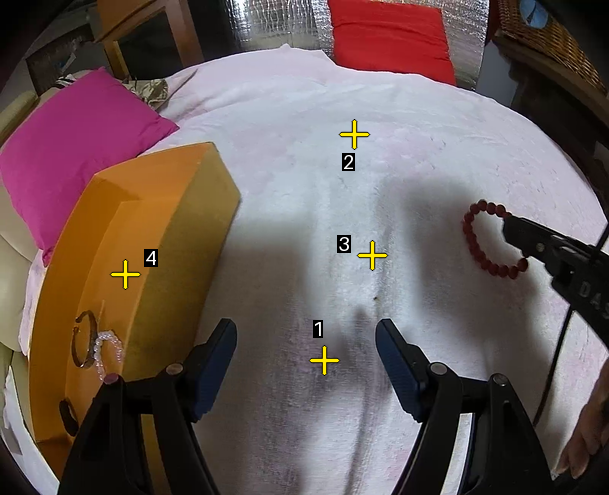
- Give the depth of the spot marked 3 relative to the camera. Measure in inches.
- about 6.4 in
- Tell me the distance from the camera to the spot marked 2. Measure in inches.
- about 9.6 in
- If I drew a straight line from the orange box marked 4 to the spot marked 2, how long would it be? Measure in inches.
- about 11.5 in
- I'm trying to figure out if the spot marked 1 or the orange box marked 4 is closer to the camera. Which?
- the spot marked 1
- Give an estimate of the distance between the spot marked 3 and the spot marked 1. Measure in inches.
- about 3.1 in
